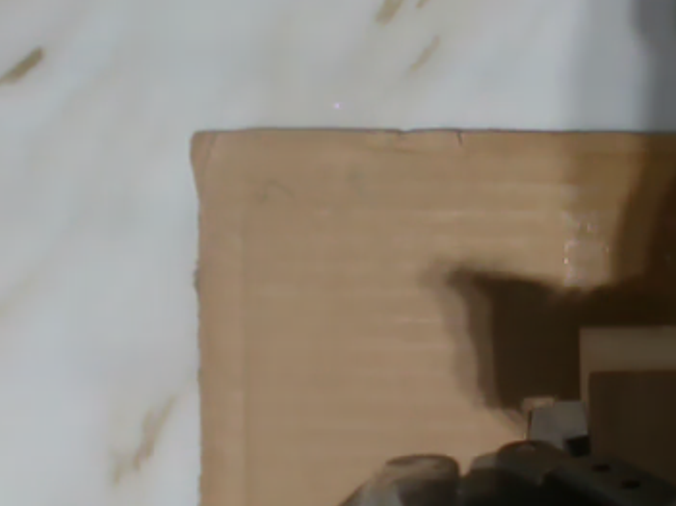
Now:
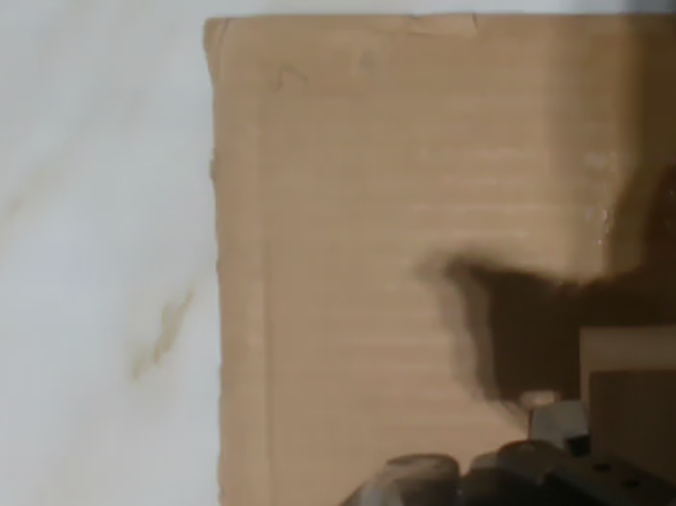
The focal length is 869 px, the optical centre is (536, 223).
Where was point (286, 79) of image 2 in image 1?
[271, 191]
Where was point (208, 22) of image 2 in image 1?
[196, 135]
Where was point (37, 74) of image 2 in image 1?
[25, 182]
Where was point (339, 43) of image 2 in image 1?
[325, 156]
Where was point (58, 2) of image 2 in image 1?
[48, 113]
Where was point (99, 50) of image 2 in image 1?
[87, 160]
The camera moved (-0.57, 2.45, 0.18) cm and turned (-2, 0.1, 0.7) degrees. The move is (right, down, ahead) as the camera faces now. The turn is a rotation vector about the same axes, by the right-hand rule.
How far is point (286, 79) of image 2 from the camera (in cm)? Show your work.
Same point in image 1: (271, 191)
Lens distortion: small
With the camera's turn undone = (271, 191) rotated by (2, -0.1, -0.7) degrees = (268, 164)
Disparity in y = 164 - 79 = 85 px
Pixels from centre = 164 - 223 = -59 px
Depth = (focal length * move down - pixels from centre * move ahead) / disparity = (869 * 2.45 - (-59) * 0.18) / 85 = (2129.05 - (-10.62)) / 85 = 2139.67 / 85 = 25.2 cm
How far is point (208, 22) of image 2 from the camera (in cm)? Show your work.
Same point in image 1: (196, 135)
Lens distortion: small
With the camera's turn undone = (196, 135) rotated by (2, -0.1, -0.7) degrees = (192, 108)
Disparity in y = 108 - 22 = 86 px
Pixels from centre = 108 - 223 = -115 px
Depth = (focal length * move down - pixels from centre * move ahead) / disparity = (869 * 2.45 - (-115) * 0.18) / 86 = (2129.05 - (-20.7)) / 86 = 2149.75 / 86 = 25.0 cm
